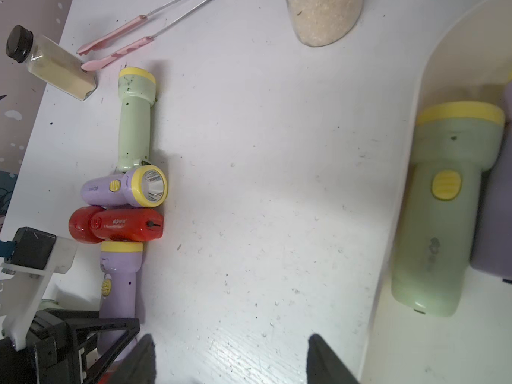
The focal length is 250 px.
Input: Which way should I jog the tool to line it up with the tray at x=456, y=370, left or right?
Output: right
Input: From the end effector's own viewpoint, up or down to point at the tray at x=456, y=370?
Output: down
